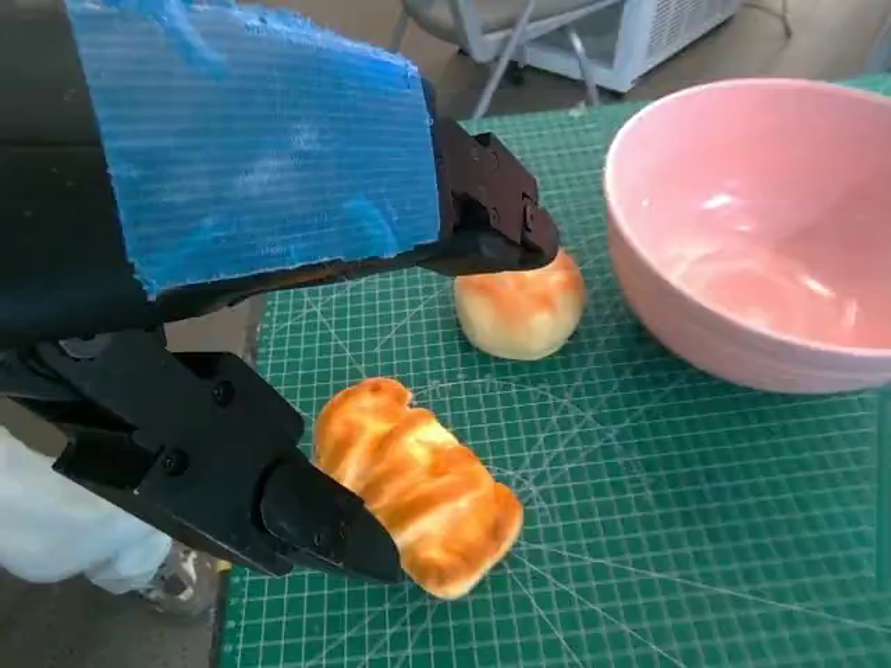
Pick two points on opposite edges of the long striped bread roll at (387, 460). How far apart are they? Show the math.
True size ~ 10.7 cm
Opposite edges: (328, 401), (493, 566)
Size in the image = sqrt((493 - 328)**2 + (566 - 401)**2) = 233 px
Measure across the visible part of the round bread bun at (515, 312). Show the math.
True size ~ 7.2 cm
Opposite edges: (462, 327), (585, 294)
Size in the image = sqrt((585 - 462)**2 + (327 - 294)**2) = 127 px
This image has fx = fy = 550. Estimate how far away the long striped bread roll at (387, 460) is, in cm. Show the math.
Depth = focal length * true size / size in the image = 550 * 10.7 / 233 = 25.3 cm
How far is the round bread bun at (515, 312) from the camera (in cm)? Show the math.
Depth = focal length * true size / size in the image = 550 * 7.2 / 127 = 31.2 cm
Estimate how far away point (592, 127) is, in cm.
45.7
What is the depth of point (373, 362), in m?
0.329
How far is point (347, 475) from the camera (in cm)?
25.1
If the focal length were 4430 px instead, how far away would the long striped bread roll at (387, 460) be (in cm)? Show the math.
Depth = focal length * true size / size in the image = 4430 * 10.7 / 233 = 203.4 cm
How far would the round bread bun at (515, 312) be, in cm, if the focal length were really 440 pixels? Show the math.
Depth = focal length * true size / size in the image = 440 * 7.2 / 127 = 24.9 cm
